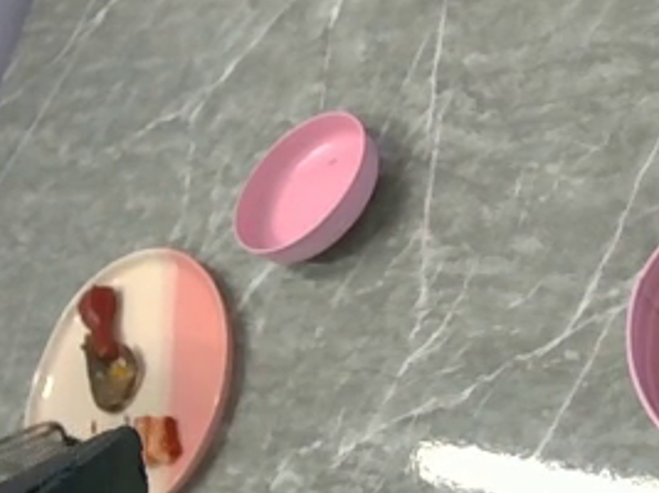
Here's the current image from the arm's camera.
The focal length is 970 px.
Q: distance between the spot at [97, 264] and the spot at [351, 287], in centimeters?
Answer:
27.3 cm
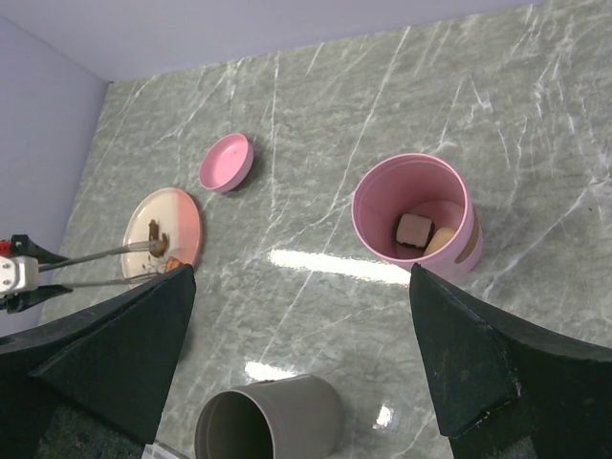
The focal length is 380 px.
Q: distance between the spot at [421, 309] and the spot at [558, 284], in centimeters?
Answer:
35.3 cm
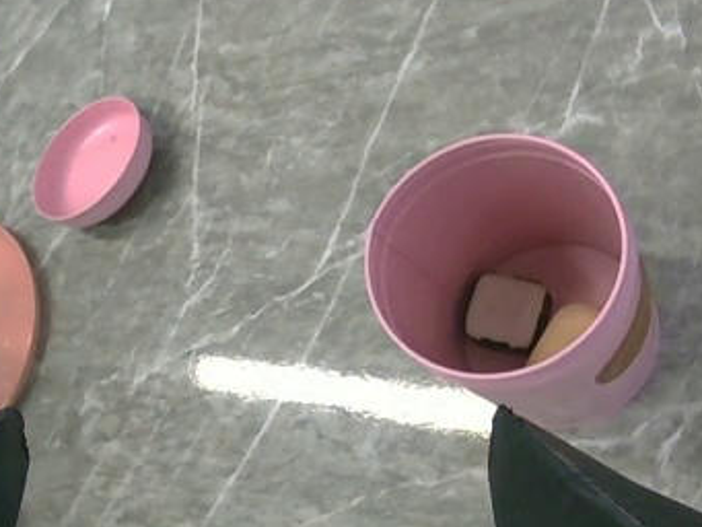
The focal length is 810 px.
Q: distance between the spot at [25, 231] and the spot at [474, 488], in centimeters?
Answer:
43.7 cm
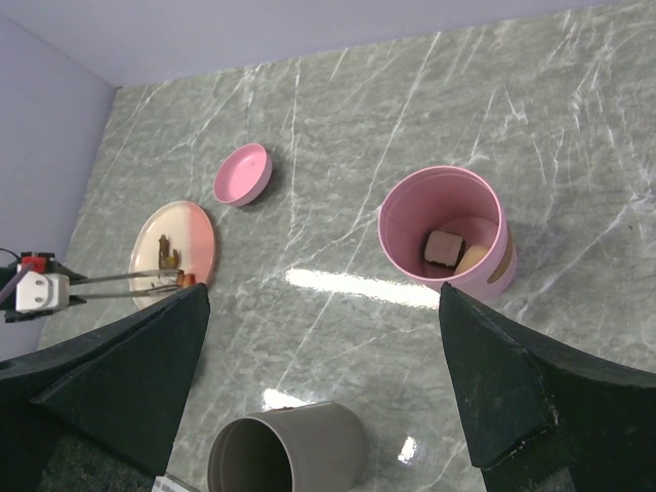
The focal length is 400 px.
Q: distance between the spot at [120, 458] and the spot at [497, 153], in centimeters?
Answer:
49.8 cm
